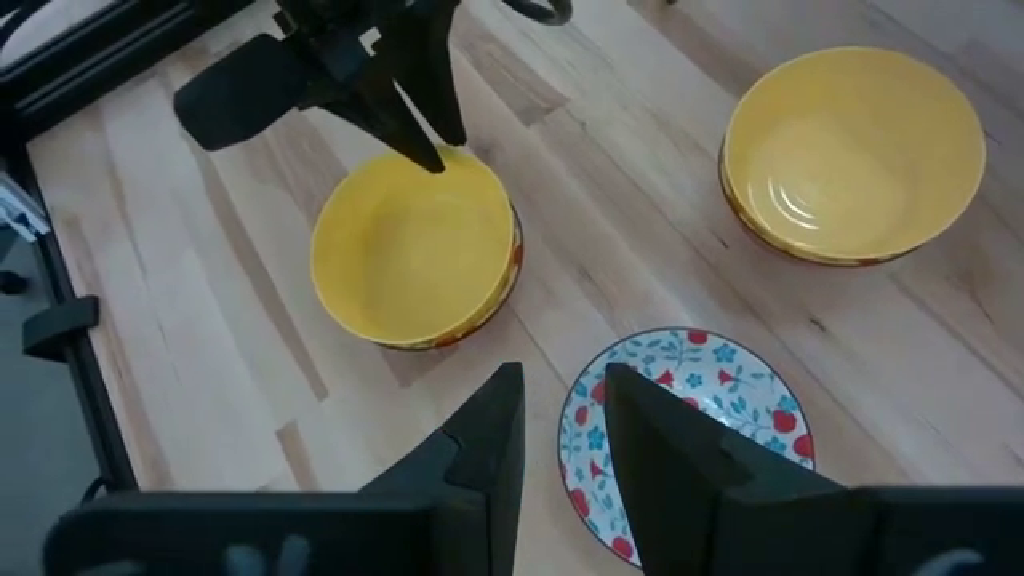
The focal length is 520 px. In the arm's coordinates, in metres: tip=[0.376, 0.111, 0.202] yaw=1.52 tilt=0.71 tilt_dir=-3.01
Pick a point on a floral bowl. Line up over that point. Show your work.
Floral bowl: pixel (740, 384)
Spot straight below the gripper: (585, 432)
Error right in the image ≈ 0.083 m
Error up in the image ≈ 0.024 m
Image right, in the arm's axes = (cos(yaw), sin(yaw)) = (cos(1.52), sin(1.52)) = (0.051, 0.999)
Image up, in the arm's axes = (-sin(yaw), cos(yaw)) = (-0.999, 0.051)
Move = error right × image right + error up × image up = 0.083 × (0.051, 0.999) + 0.024 × (-0.999, 0.051) = (-0.020, 0.084) m
Goal = tip + move = (0.376, 0.111) + (-0.020, 0.084) = (0.356, 0.195) m
Distance to move = √((-0.020)² + 0.084²) = 0.086 m
Lined up before moving (within 0.02 m)? 0.086 ≥ 0.02, so no
